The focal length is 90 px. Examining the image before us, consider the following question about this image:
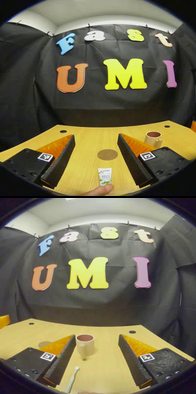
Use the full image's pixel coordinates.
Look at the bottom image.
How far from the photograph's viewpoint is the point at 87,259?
0.734 metres

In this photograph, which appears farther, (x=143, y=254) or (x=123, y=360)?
(x=143, y=254)

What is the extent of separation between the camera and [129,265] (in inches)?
26.67

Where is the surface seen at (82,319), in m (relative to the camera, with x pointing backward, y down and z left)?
(-0.717, 0.233, 0.131)

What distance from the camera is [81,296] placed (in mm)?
705

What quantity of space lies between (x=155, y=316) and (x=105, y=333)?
1.586 ft

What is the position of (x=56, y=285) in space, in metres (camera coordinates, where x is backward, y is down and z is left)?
(-0.717, -0.106, 0.371)

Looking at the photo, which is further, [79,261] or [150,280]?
[79,261]

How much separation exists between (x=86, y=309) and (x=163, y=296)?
70.5cm

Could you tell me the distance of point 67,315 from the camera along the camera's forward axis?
71.0 cm

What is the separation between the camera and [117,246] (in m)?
0.726

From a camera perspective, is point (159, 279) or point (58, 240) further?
point (58, 240)

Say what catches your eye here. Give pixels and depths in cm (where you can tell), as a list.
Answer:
- white toothbrush [72, 379]
- cup [85, 345]: 27.4 cm

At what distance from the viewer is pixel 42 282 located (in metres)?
0.724

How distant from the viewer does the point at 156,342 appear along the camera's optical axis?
0.332 meters

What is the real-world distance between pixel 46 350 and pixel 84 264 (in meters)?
0.775

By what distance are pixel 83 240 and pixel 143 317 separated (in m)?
1.060

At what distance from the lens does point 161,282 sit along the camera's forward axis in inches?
24.39
